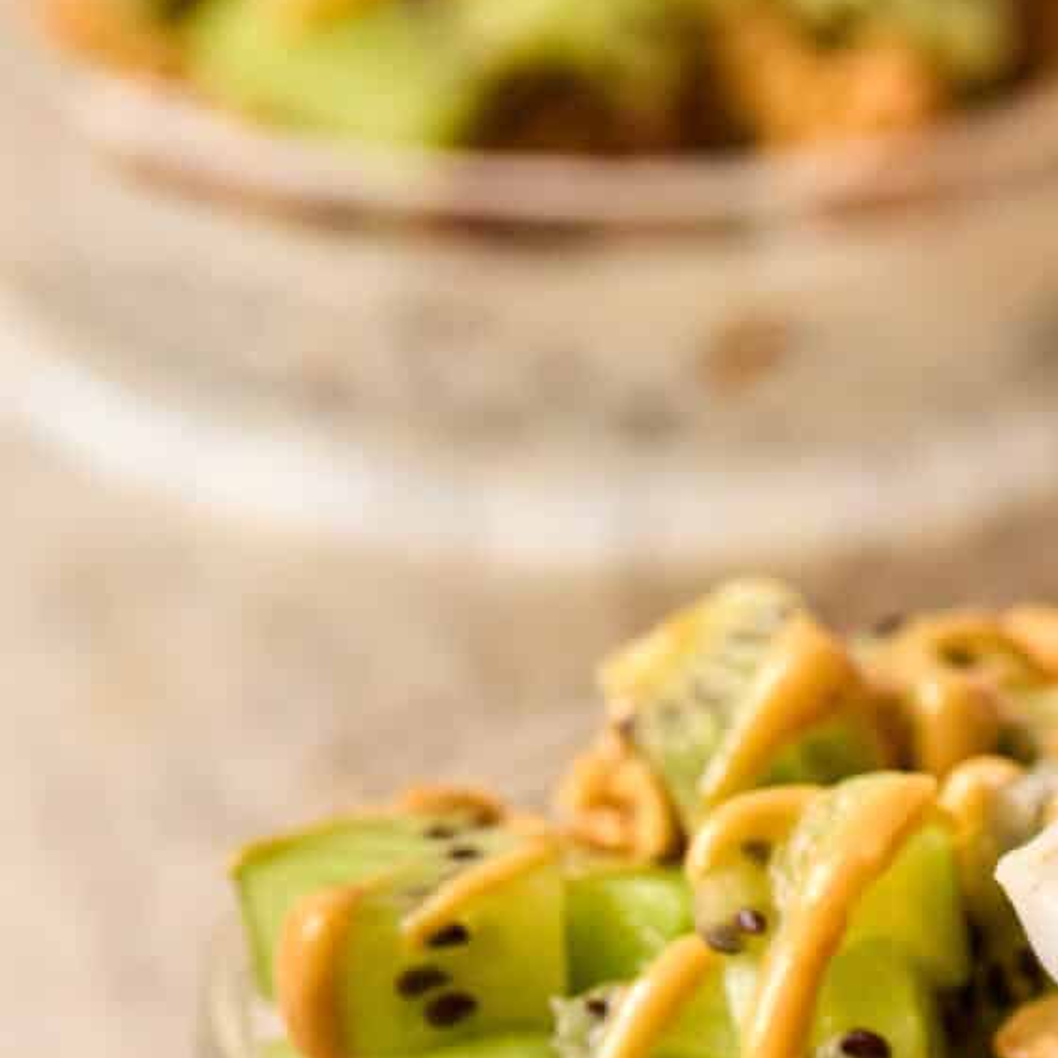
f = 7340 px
[request] Set the gripper width for the green kiwi piece located at (375, 949): how wide is it?
[reply] 0.02 m.
[request] What's the range from the camera to the green kiwi piece located at (375, 949)?
[reply] 0.37 m.
